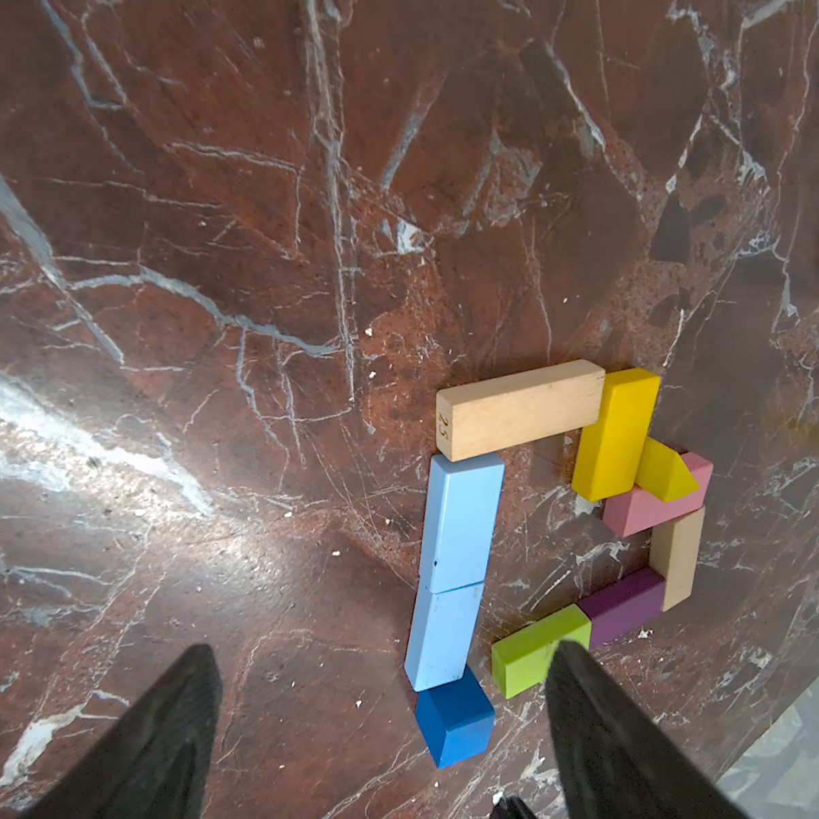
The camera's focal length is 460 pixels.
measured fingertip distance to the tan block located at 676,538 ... 25 cm
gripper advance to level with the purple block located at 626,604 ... 14 cm
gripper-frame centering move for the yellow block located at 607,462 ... 11 cm right; 4 cm down
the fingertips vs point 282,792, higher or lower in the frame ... higher
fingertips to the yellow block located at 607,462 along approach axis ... 13 cm
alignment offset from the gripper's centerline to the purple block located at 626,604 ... 15 cm right; 14 cm down
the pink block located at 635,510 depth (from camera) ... 25 cm
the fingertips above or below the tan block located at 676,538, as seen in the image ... below
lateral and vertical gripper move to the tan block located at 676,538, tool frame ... 18 cm right; 10 cm down
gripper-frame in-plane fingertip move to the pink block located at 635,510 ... 13 cm right; 7 cm down
